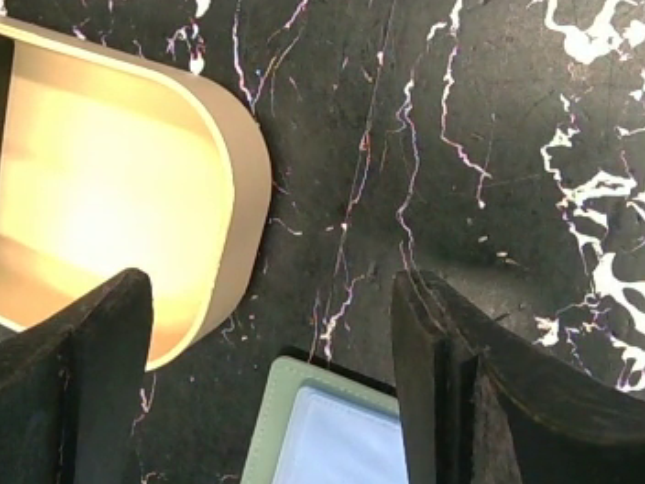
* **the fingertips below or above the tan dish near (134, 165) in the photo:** below
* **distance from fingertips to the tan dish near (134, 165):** 14 centimeters
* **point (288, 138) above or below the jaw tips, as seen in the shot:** above
